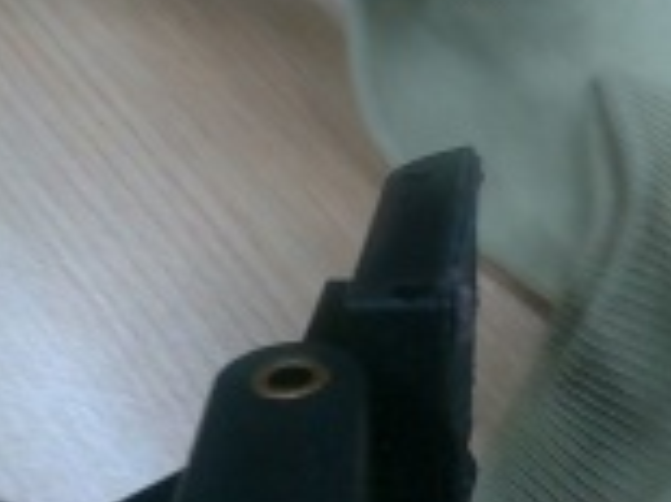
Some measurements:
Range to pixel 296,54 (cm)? 14.1 cm
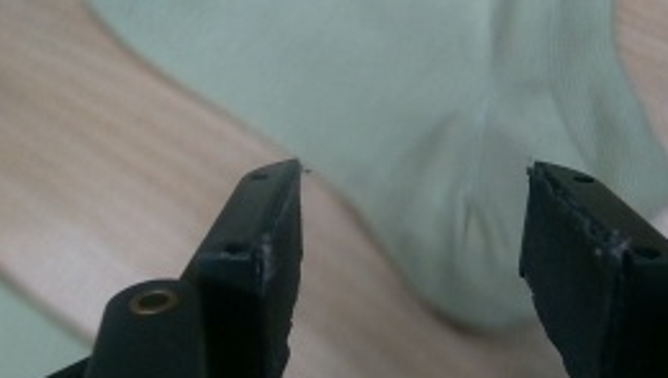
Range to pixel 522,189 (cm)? 14.6 cm
